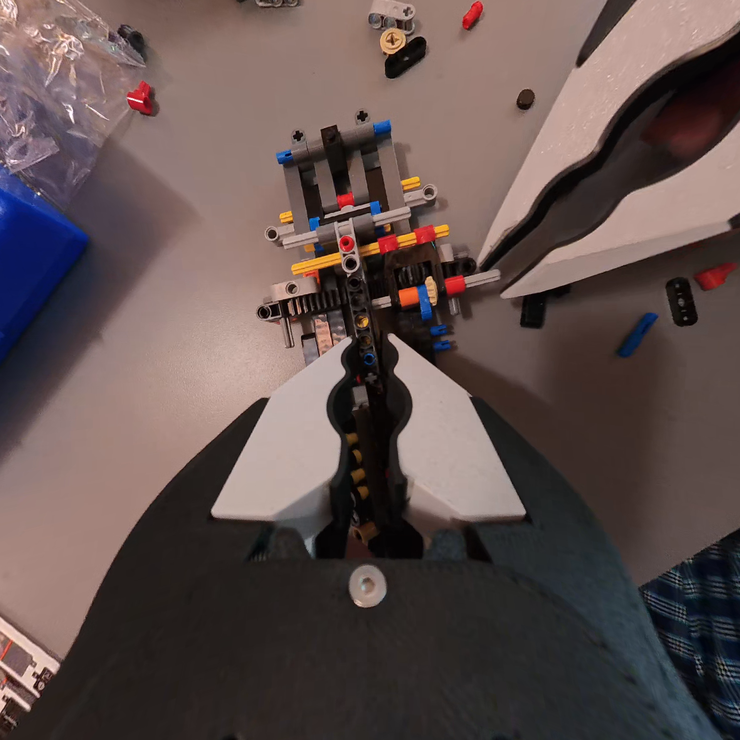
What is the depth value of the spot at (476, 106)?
15.7cm
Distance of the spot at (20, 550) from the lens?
17.6cm
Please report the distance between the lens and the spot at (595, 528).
6.1cm
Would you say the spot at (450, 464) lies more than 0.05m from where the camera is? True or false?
True
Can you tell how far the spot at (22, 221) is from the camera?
12.5cm
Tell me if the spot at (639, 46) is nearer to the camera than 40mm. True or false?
False
